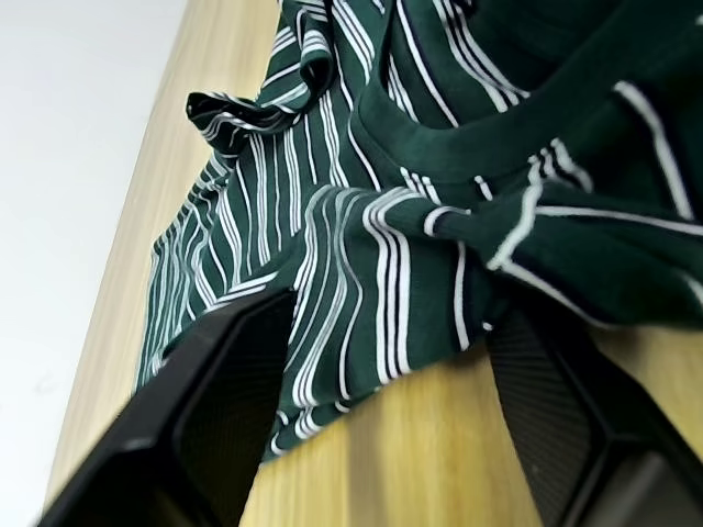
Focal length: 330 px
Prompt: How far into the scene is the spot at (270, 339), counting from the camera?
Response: I'd say 0.078 m.

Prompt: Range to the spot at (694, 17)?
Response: The spot at (694, 17) sits about 0.064 m away.

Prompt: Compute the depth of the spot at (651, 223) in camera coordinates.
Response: Roughly 0.064 m.

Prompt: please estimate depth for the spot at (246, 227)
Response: I'd say 0.227 m.

